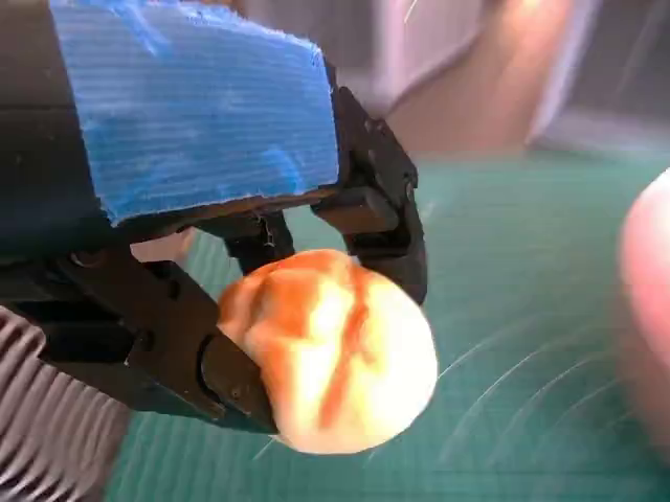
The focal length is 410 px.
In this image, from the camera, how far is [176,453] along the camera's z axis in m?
0.223

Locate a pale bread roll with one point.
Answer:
[335, 350]

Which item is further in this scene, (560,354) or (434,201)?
(434,201)

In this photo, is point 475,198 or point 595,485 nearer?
point 595,485

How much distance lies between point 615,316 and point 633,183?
145mm

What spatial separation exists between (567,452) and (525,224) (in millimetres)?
168

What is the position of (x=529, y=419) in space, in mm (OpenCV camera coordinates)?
(105, 90, 219)

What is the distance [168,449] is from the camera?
22.5 cm

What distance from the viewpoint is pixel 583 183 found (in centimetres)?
34.2

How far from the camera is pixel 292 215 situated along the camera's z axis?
1.133 ft

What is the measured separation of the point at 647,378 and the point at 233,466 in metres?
0.234

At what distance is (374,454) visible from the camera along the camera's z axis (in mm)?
214

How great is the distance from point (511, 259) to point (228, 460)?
0.740 ft

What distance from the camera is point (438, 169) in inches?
14.63

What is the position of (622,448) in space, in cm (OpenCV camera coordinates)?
(14.6, 9.9, 20.6)

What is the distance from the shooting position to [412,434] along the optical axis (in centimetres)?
21.9

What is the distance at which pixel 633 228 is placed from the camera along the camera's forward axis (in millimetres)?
199
